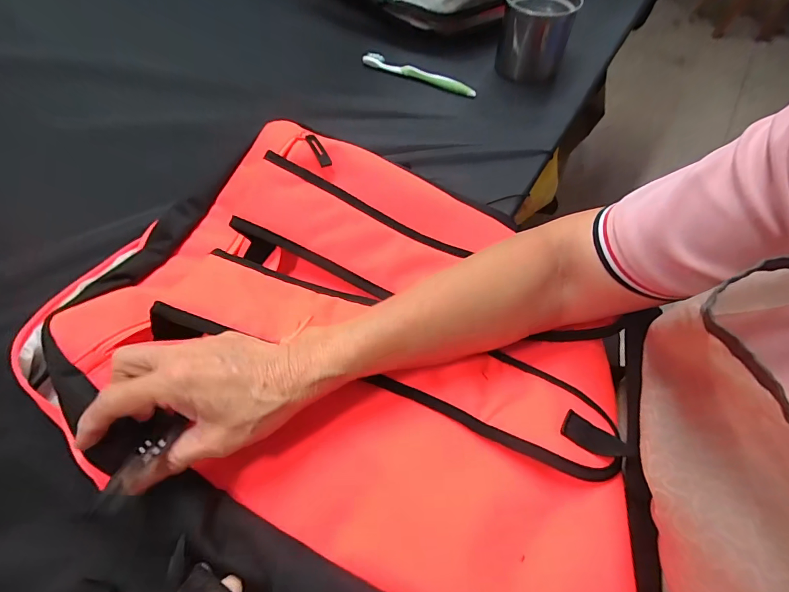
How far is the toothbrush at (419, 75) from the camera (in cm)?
59.2
